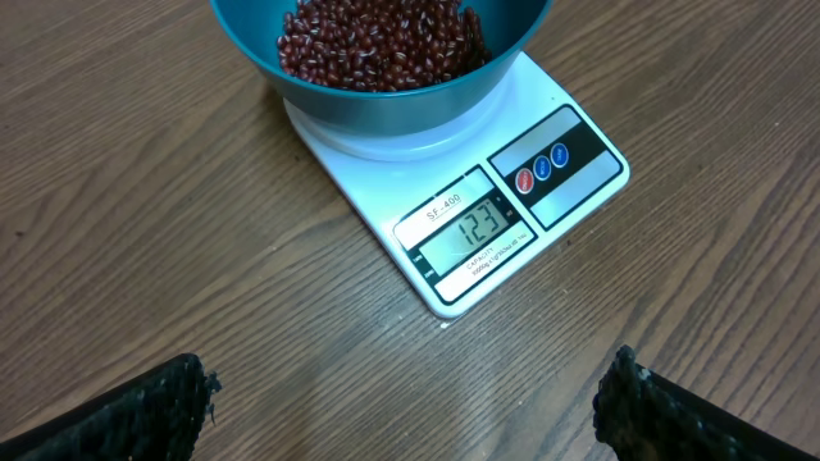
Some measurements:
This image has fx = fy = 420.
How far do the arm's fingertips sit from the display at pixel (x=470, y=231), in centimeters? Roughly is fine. 15 cm.
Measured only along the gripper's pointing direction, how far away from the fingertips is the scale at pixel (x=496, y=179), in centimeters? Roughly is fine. 16 cm in the pointing direction.
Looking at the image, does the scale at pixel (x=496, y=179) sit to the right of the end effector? Yep
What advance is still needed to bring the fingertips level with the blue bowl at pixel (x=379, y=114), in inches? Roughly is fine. About 5 in.
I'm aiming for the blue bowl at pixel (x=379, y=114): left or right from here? Left, that's it.
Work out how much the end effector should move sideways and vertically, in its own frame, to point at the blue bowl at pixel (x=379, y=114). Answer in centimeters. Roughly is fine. Move 1 cm left and 4 cm up.
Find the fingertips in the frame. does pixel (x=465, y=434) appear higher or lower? Pixel (x=465, y=434) is lower in the frame.
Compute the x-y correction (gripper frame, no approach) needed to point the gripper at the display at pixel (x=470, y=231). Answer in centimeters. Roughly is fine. You'd move 3 cm right and 3 cm down.
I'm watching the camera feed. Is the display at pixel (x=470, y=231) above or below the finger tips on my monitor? In the camera image, the display at pixel (x=470, y=231) is above the finger tips.
